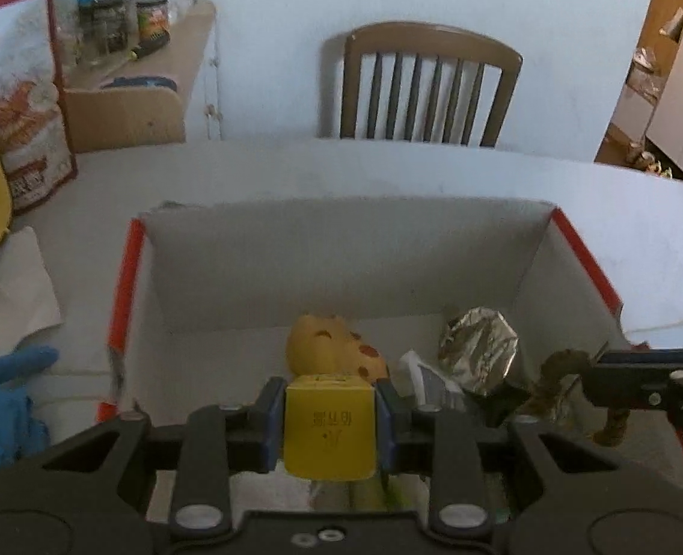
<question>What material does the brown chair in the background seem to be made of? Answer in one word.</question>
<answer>Wood</answer>
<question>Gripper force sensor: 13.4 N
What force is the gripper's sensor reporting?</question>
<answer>13.4 N</answer>
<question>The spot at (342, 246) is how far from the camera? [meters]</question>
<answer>About 0.283 m</answer>
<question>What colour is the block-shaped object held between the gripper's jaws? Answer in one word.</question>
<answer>Yellow</answer>
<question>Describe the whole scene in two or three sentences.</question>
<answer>An open box with a pale interior and red edges sits on a white table, holding a spotted yellow object, a crumpled shiny silvery item and other things. A dark gripper is in the foreground, with a small yellow block between its jaws. Behind the table are a brown slatted chair, a pale wall and a shelf with jars on the left.</answer>
